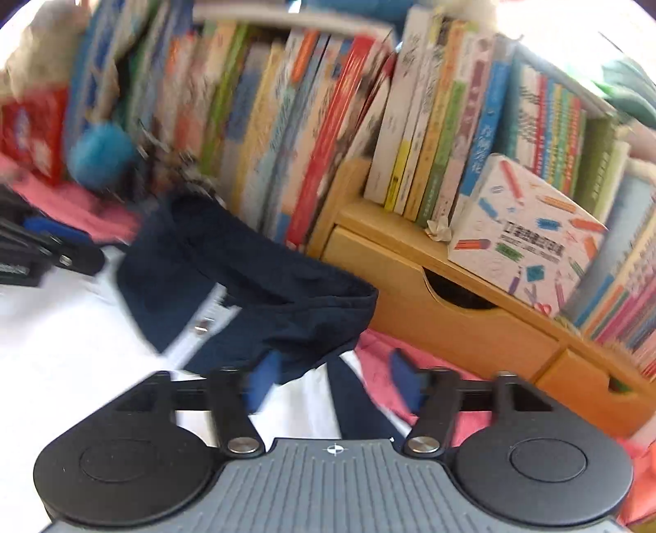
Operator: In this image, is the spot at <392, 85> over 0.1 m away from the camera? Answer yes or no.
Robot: yes
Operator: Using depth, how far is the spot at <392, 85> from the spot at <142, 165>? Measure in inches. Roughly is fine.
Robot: Straight line: 10 in.
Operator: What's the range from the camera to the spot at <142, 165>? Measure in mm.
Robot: Close to 263 mm.
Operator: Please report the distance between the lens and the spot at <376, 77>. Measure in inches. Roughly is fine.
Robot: 8 in or so.
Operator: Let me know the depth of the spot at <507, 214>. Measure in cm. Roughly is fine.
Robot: 21 cm, roughly.
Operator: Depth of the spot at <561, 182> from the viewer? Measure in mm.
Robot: Its depth is about 232 mm.
